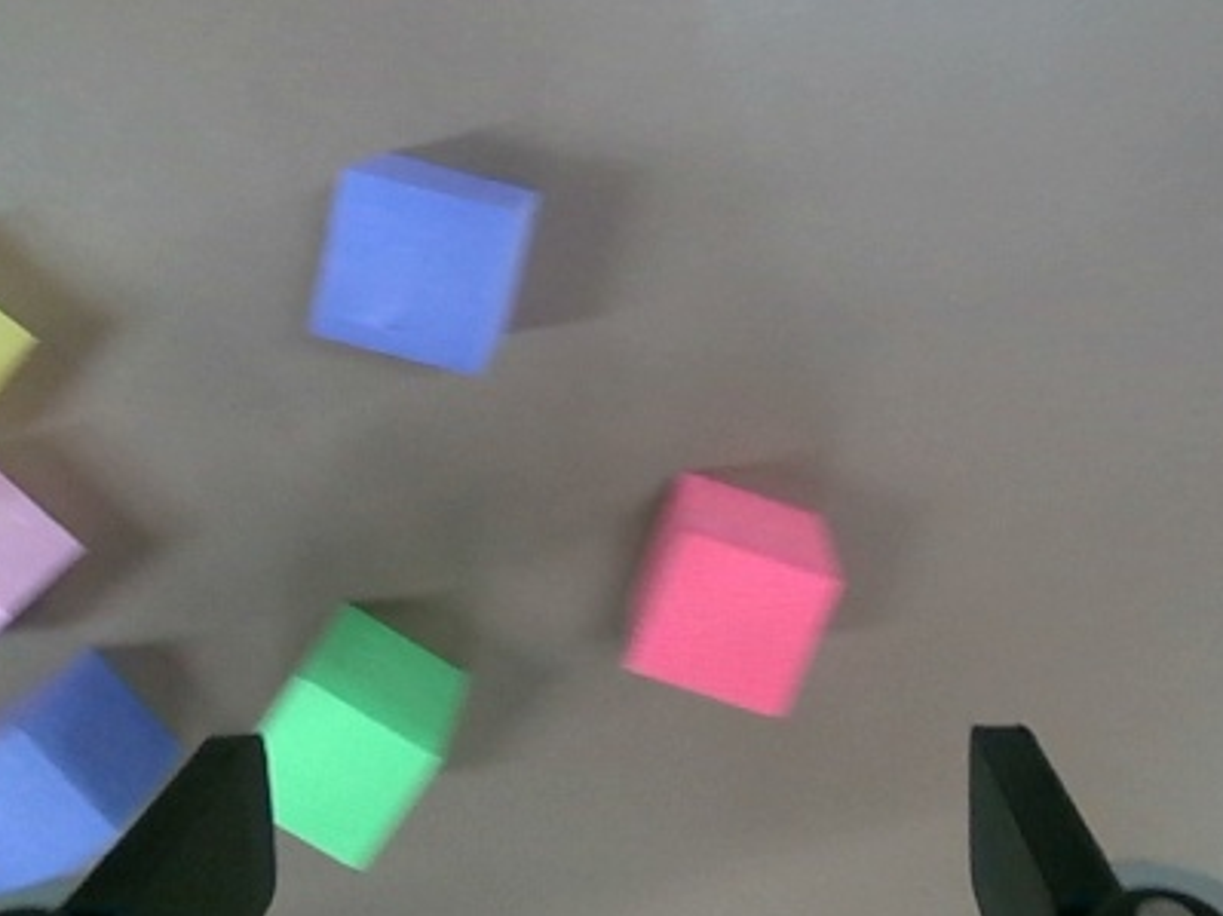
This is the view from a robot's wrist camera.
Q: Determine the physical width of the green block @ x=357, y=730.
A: The green block @ x=357, y=730: about 0.064 m.
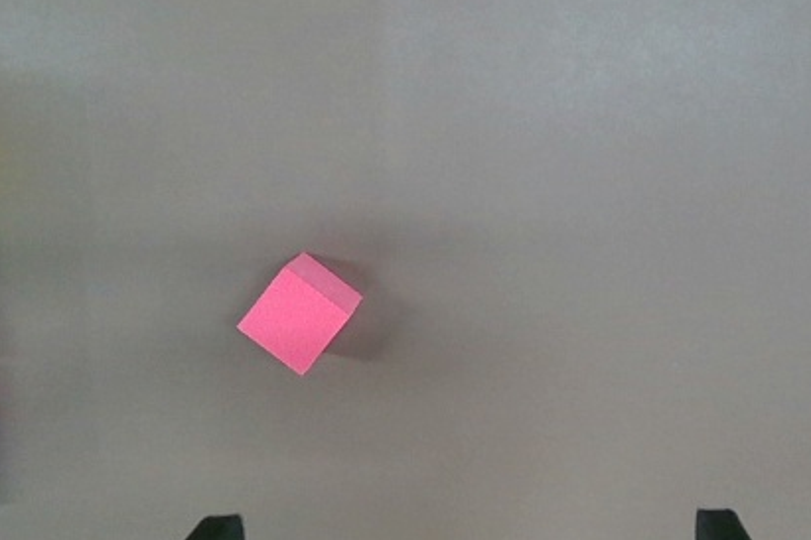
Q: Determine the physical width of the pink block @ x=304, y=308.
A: The pink block @ x=304, y=308: about 0.059 m.
